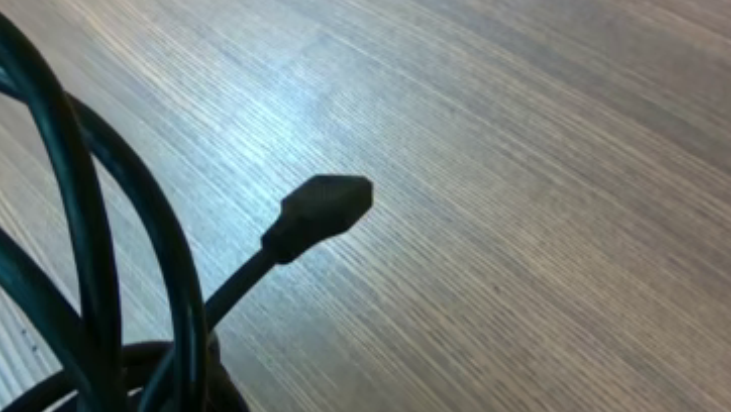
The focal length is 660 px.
I'd like the distance from the camera to the surface at (289, 83). (Unit: meters) Digits only.
Answer: 0.403
Would the surface at (647, 150) be farther from the viewpoint than the surface at (661, 394)? Yes or no?
Answer: Yes
what's the real distance the surface at (495, 265) to the surface at (647, 150)
(Unit: meters) Digits only.
Answer: 0.093
Which of the surface at (495, 265) and the surface at (87, 382) is the camera farther from?
Answer: surface at (495, 265)
What depth would a depth sensor at the camera report for the surface at (267, 110) (meters)? Digits only.
Answer: 0.396
